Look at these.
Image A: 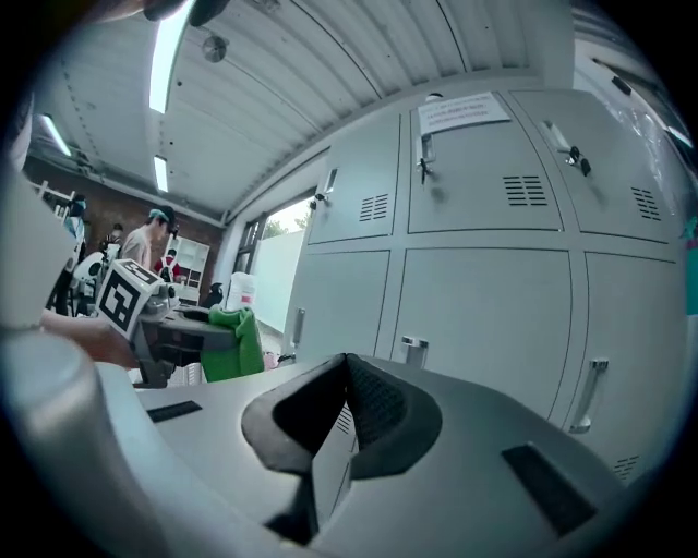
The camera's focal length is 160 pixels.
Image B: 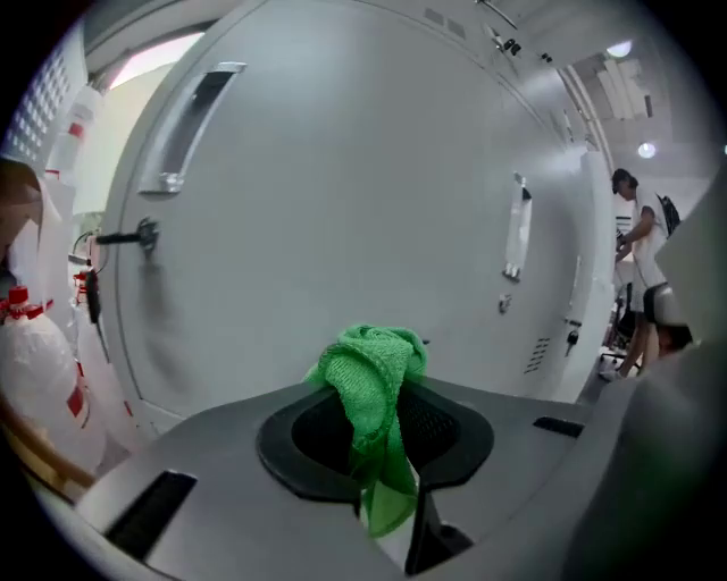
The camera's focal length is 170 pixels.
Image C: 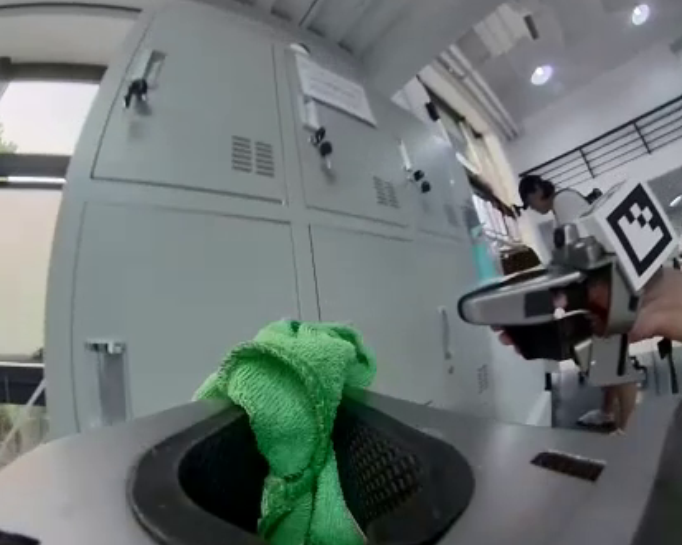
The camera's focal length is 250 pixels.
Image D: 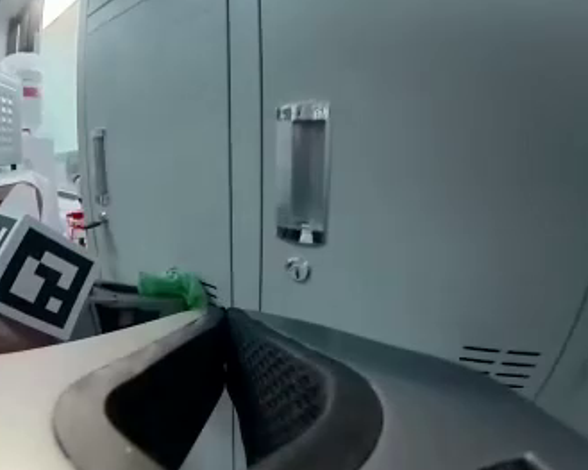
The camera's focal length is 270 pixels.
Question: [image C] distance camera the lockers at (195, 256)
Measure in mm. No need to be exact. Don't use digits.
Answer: two hundred fifty-two millimetres

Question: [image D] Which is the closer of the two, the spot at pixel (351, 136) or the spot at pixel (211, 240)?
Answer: the spot at pixel (351, 136)

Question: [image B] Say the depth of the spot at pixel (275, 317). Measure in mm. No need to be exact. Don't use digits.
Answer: ninety-five millimetres

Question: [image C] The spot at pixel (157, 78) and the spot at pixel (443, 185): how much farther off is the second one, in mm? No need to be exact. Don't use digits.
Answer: four hundred ninety-two millimetres

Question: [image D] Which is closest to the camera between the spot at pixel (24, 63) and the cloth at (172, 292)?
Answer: the cloth at (172, 292)

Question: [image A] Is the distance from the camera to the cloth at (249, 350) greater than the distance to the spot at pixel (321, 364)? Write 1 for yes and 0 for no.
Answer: 1

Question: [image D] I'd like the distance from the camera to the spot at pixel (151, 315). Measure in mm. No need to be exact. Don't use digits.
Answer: two hundred sixteen millimetres

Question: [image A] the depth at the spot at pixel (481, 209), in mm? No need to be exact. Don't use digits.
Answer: two hundred seventeen millimetres

